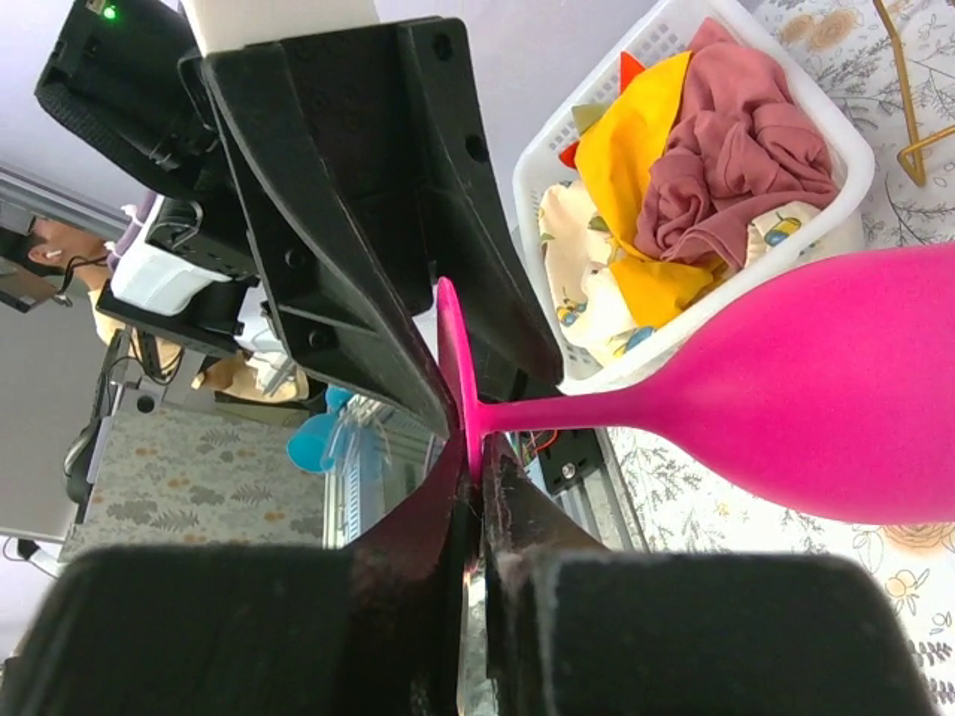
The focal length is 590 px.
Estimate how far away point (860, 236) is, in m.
0.396
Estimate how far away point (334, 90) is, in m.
0.175
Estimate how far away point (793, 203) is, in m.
0.374
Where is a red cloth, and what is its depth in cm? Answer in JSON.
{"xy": [743, 155], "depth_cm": 39.3}
